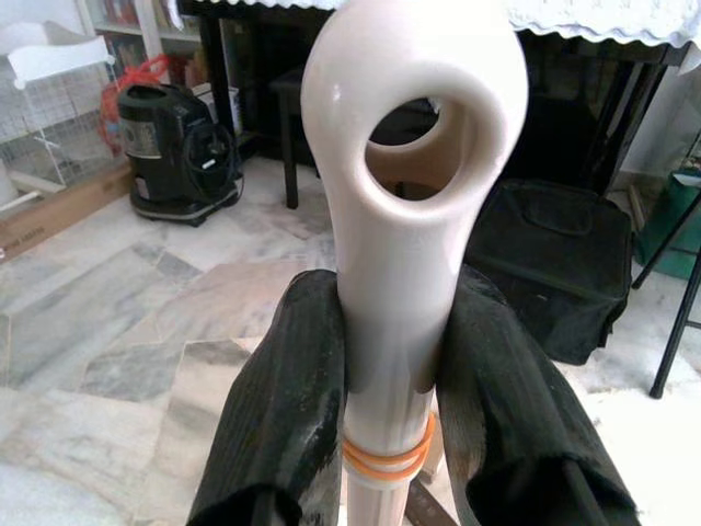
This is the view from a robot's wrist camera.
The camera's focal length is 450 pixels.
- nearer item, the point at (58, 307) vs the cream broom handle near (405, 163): the cream broom handle near (405, 163)
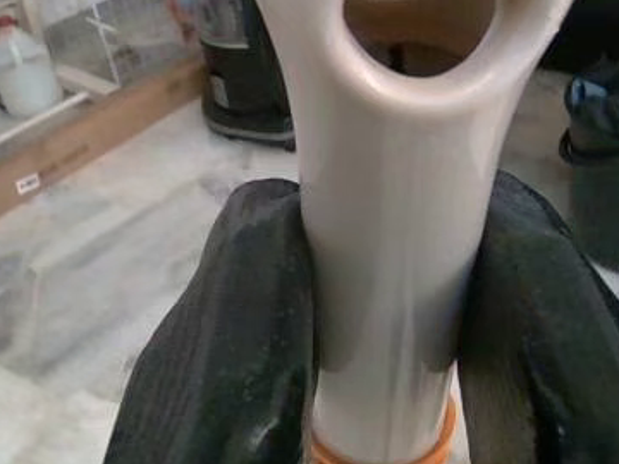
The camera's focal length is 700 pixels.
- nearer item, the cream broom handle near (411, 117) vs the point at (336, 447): the cream broom handle near (411, 117)
